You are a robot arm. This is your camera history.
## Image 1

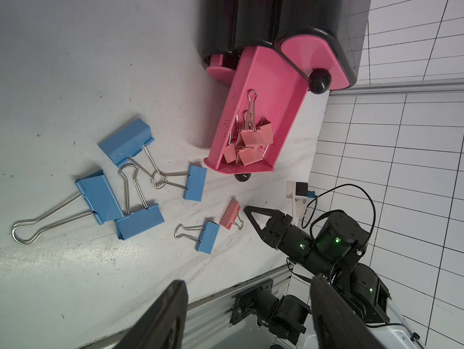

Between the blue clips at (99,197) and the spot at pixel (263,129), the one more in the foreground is the blue clips at (99,197).
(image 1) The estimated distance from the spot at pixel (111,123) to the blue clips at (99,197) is 74 millimetres.
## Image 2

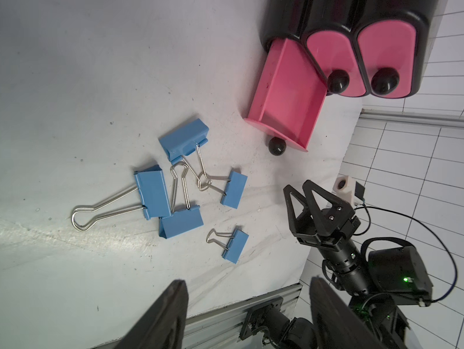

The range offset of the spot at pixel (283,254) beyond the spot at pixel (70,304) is 400 millimetres.
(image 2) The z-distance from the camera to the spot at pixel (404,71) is 230 millimetres.
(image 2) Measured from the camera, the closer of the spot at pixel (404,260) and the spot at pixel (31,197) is the spot at pixel (31,197).
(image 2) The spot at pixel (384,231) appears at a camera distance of 694 millimetres.
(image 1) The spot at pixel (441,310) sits 549 millimetres from the camera.
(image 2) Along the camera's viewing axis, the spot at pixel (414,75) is 230 millimetres out.
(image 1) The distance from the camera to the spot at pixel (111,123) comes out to 219 millimetres.
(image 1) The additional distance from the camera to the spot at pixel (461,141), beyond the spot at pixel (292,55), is 348 millimetres.
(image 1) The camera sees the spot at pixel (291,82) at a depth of 347 millimetres.
